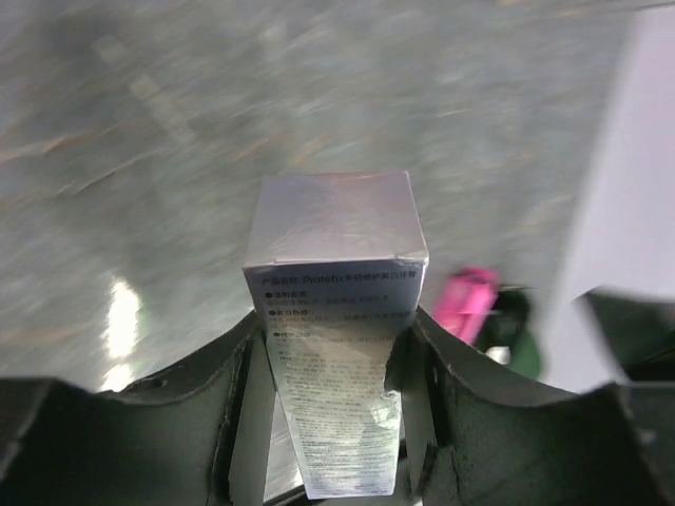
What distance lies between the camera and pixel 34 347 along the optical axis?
213mm

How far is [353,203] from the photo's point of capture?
109mm

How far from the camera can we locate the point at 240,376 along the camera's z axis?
0.089 meters

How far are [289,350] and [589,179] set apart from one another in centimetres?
78.4

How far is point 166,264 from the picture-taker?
25.0 centimetres

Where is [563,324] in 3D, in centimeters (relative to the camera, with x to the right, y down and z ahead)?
(40.9, 12.9, 76.2)

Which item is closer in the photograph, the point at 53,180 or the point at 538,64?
the point at 53,180

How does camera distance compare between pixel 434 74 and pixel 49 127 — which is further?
pixel 434 74

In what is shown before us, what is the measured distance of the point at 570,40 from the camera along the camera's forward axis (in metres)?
0.543

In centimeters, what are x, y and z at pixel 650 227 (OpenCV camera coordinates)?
(50.9, -4.5, 67.9)

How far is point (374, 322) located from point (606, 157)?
0.785 m

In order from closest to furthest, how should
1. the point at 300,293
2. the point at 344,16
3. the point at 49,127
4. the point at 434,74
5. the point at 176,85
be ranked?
1. the point at 300,293
2. the point at 49,127
3. the point at 176,85
4. the point at 344,16
5. the point at 434,74

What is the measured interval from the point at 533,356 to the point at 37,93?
65.6cm

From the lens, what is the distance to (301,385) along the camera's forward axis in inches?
5.12

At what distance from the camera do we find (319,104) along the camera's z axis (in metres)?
0.297

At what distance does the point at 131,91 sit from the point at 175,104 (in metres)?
0.023

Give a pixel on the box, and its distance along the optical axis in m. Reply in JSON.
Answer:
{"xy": [338, 237], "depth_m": 0.099}

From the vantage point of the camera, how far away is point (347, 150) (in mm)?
326
